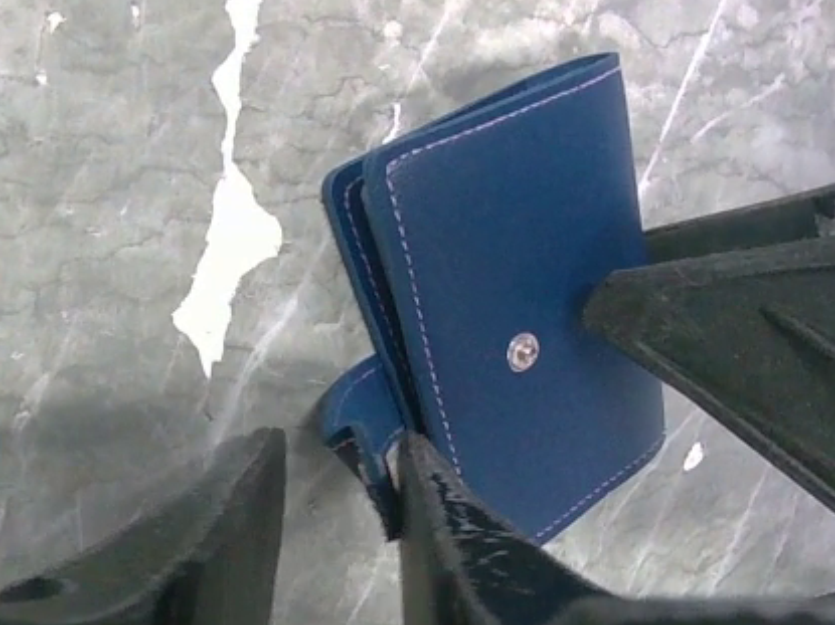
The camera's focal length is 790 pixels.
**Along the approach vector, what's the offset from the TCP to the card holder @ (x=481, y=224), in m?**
0.041 metres.

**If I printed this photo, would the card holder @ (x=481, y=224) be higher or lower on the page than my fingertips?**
Higher.

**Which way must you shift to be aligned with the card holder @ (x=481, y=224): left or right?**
Right.

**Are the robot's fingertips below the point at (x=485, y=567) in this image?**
No.

